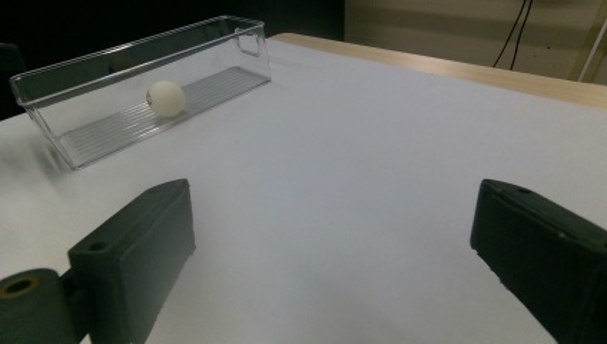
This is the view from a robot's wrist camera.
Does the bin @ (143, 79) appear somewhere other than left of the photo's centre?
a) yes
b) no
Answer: b
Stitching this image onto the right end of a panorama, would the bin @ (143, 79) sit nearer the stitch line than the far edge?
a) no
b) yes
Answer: b
